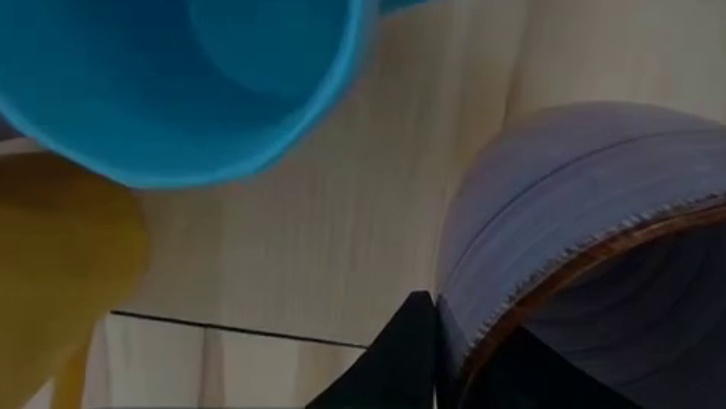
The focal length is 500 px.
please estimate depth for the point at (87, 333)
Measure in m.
0.184 metres

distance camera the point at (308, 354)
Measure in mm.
274 millimetres

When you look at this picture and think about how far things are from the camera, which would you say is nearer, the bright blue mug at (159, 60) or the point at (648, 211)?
the point at (648, 211)

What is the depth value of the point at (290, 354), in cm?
27.6 centimetres

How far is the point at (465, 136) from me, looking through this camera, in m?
0.235 metres

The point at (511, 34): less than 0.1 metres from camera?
no

